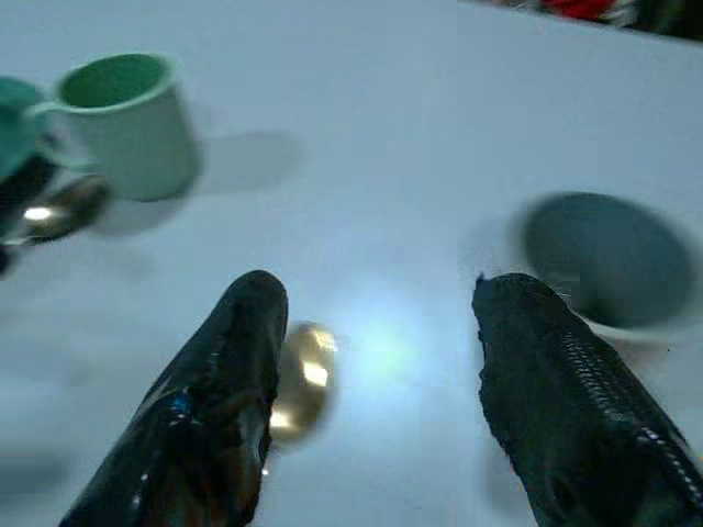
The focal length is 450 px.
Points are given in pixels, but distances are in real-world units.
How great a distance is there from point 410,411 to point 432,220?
135mm

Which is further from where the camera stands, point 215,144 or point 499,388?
point 215,144

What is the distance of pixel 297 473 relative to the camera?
0.206 m

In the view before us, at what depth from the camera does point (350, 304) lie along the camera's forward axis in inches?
10.41

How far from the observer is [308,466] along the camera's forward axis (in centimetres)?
20.8

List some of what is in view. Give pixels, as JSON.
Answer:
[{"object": "grey mug", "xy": [609, 257]}]

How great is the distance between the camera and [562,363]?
0.214 ft

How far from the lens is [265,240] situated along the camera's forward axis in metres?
0.300

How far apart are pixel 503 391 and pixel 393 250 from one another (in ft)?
0.698

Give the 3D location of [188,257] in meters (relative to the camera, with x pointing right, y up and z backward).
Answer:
(-0.105, 0.002, -0.293)

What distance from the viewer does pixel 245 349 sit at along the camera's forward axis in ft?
0.232

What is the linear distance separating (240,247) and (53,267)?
0.389 ft

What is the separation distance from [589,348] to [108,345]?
0.256 metres

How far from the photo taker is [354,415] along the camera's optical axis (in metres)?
0.223

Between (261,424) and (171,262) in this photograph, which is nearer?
(261,424)

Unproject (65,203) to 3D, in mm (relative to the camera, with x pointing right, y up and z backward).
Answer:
(-203, 41, -320)

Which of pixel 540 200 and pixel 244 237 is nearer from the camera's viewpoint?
pixel 540 200

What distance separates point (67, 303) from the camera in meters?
0.271
